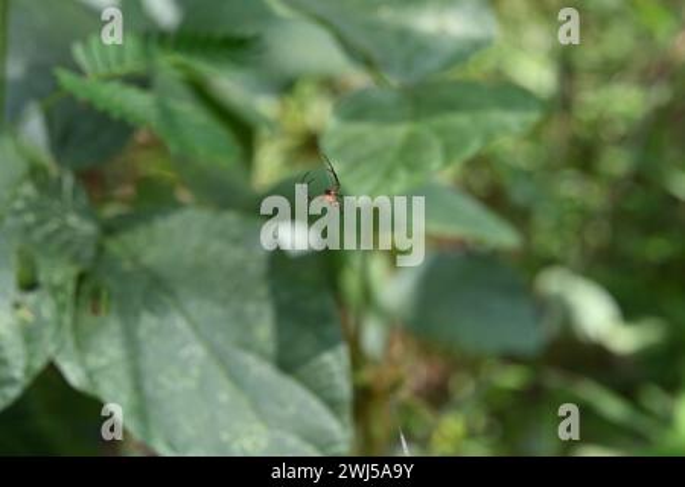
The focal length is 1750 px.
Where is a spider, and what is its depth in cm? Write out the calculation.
Location: (332, 187)
Edges: (323, 155), (337, 206)
Size in the image = sqrt((337 - 323)^2 + (206 - 155)^2) = 53 px
Real size: about 1.5 cm
Distance from the camera = focal length * real size / size in the image = 1750 * 1.5 / 53 = 49.5 cm
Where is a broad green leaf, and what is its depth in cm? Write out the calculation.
Location: (212, 341)
Edges: (90, 277), (346, 417)
Size in the image = sqrt((346 - 90)^2 + (417 - 277)^2) = 292 px
Real size: about 8.7 cm
Distance from the camera = focal length * real size / size in the image = 1750 * 8.7 / 292 = 52.1 cm
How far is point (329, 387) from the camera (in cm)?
52.6
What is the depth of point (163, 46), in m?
0.521
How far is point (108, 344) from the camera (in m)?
0.513
